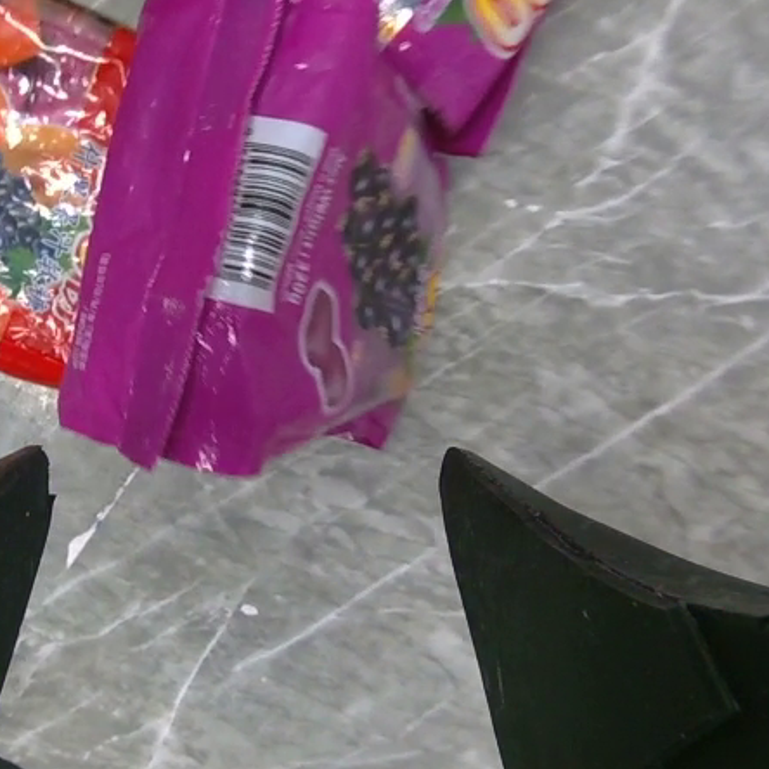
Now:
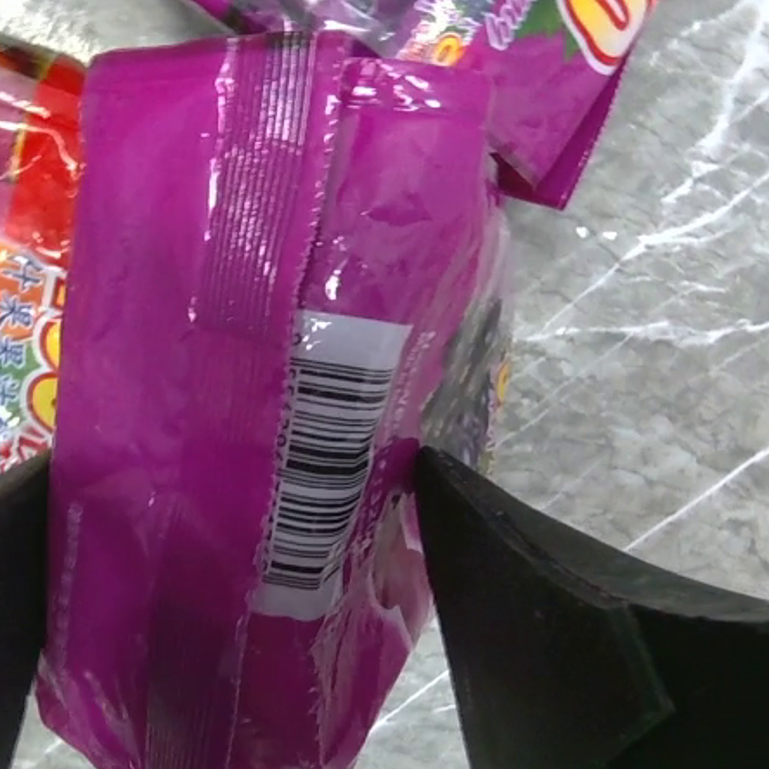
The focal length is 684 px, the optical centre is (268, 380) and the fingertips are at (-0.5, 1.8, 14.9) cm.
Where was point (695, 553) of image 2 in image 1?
[609, 491]
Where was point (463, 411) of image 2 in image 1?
[390, 281]
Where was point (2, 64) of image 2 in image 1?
[91, 18]
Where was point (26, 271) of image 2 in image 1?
[88, 155]
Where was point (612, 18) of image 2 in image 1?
[508, 19]
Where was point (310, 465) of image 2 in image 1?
[254, 205]
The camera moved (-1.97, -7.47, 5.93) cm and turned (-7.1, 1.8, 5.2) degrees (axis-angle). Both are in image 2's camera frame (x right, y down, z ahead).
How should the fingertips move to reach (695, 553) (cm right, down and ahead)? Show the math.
In image 1: (609, 491)
Lens distortion: small
Without the rotation = (609, 491) rotated by (7.1, -1.8, -5.2) degrees = (584, 375)
Parallax in y = 375 - 553 = -178 px
Pixels from centre = 375 - 380 = -5 px
Depth = (focal length * move down - pixels from centre * move ahead) / parallax = (684 * (-7.47) - (-5) * 5.93) / (-178) = (-5109.48 - (-29.65)) / (-178) = -5079.83 / (-178) = 28.5 cm
Right of the camera ≈ 18.1 cm
Down from the camera ≈ 7.3 cm
From the fingertips = (right, down, depth) - fingertips = (18.1, 7.3, 28.5) - (-0.5, 1.8, 14.9) = (18.6, 5.5, 13.6) cm
Is that point where the fingertips would close? no
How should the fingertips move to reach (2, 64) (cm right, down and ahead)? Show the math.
In image 1: (91, 18)
Lens distortion: small
Without the rotation = (91, 18) rotated by (7.1, -1.8, -5.2) degrees = (14, -82)
Parallax in y = -82 - 64 = -146 px
Pixels from centre = -82 - 380 = -462 px
Depth = (focal length * move down - pixels from centre * move ahead) / parallax = (684 * (-7.47) - (-462) * 5.93) / (-146) = (-5109.48 - (-2739.66)) / (-146) = -2369.82 / (-146) = 16.2 cm
Right of the camera ≈ -6.4 cm
Down from the camera ≈ -7.6 cm
From the fingertips = (right, down, depth) - fingertips = (-6.4, -7.6, 16.2) - (-0.5, 1.8, 14.9) = (-5.9, -9.4, 1.3) cm
Is that point where the fingertips would close? no
